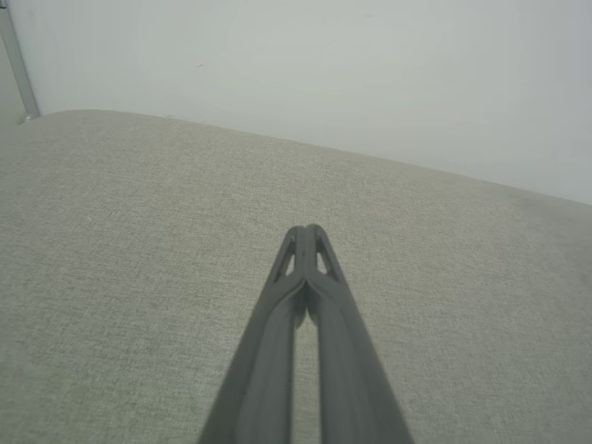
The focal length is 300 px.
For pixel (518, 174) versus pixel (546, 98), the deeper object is pixel (518, 174).
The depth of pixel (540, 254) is 32.2 centimetres.
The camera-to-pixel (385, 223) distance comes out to 32.0 centimetres.
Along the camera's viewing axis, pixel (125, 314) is 20.6 centimetres out.
